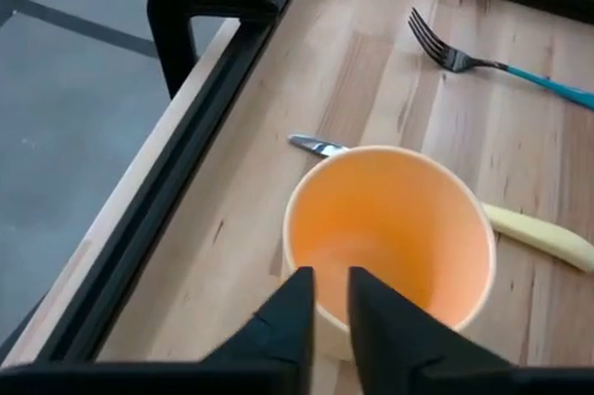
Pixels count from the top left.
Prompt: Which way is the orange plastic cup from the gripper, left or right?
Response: Right

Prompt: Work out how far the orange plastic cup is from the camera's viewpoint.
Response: 20.2 centimeters

